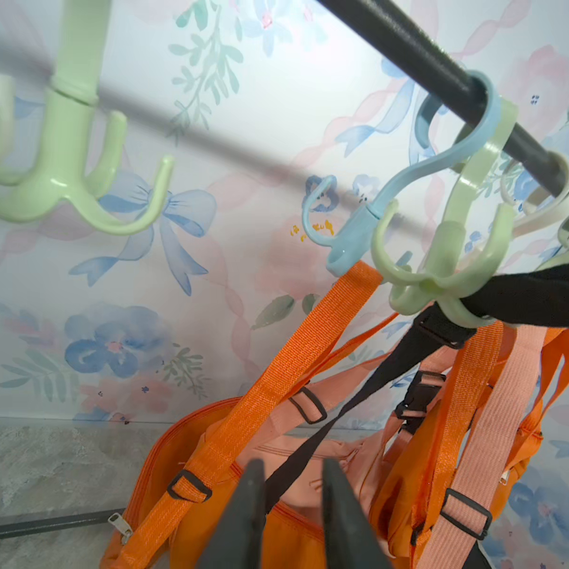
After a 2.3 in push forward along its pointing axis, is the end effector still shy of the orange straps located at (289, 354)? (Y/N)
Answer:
Y
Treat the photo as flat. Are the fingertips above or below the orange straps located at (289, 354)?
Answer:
below
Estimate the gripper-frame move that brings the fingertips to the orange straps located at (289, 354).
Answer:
left: 0.1 in; down: 2.2 in; forward: 4.9 in
